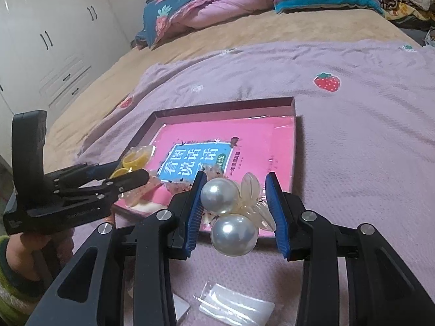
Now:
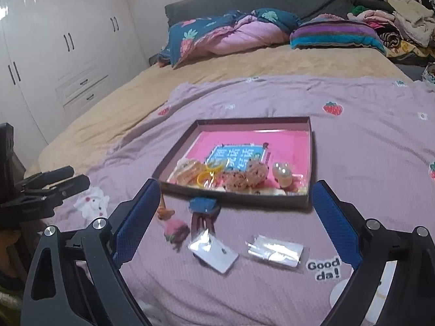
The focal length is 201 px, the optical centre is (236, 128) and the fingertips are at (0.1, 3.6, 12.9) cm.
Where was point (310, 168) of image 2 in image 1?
[293, 175]
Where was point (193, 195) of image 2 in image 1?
[142, 220]
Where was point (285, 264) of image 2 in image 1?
out of view
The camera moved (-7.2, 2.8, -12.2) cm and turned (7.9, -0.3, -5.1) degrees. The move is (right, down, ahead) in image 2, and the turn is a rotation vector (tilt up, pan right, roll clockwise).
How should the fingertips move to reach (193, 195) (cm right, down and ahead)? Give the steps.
In image 1: (142, 220)
Lens distortion: too large to triangulate
Depth by eye ≈ 35.2 cm
Right of the camera ≈ -7.9 cm
Down from the camera ≈ 12.6 cm
Offset = (right, down, depth) - fingertips = (-7.9, 12.6, 35.2) - (0.1, 3.6, 12.9) = (-8.0, 9.0, 22.3) cm
Between the fingers? no
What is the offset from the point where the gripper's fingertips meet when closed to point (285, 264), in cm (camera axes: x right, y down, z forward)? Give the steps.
In image 1: out of view, so can't triangulate
Depth by eye ≈ 21.0 cm
Right of the camera ≈ 6.4 cm
Down from the camera ≈ 17.6 cm
Offset = (right, down, depth) - fingertips = (6.4, 17.6, 21.0) - (0.1, 3.6, 12.9) = (6.3, 14.0, 8.1) cm
Between the fingers? no
